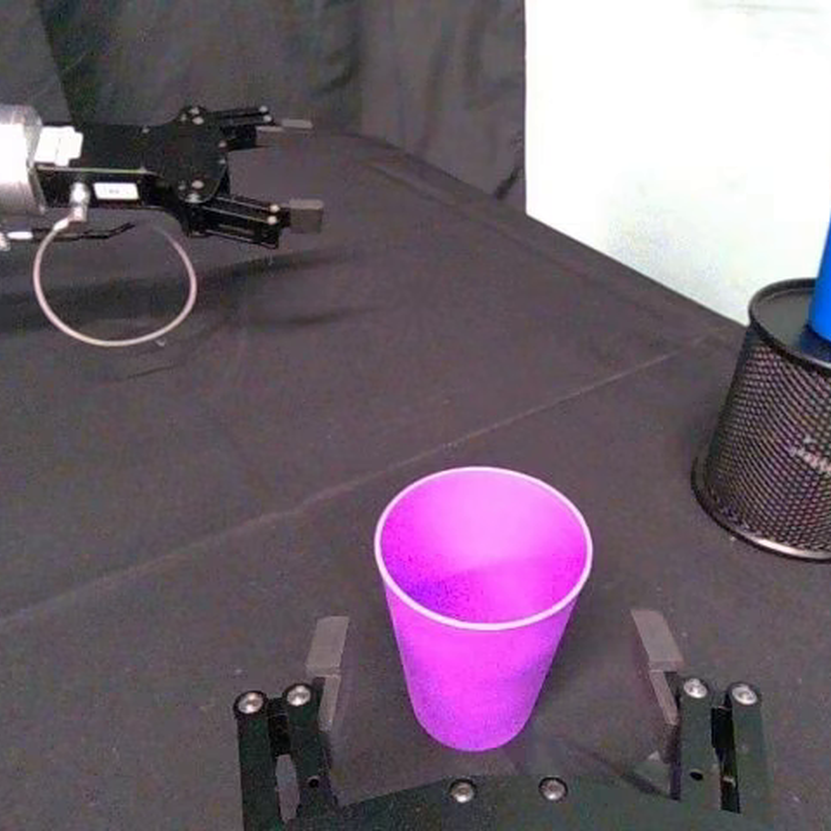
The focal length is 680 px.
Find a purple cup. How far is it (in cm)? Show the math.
Location: (482, 546)
Opposite edges: (464, 468), (525, 722)
Size in the image = √((525 - 464)² + (722 - 468)²) = 261 px
Physical size ≈ 8.6 cm
Distance = focal length × physical size / size in the image = 680 × 8.6 / 261 = 22.4 cm
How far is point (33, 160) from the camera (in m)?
0.356
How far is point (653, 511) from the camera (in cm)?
32.9
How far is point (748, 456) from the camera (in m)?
0.299
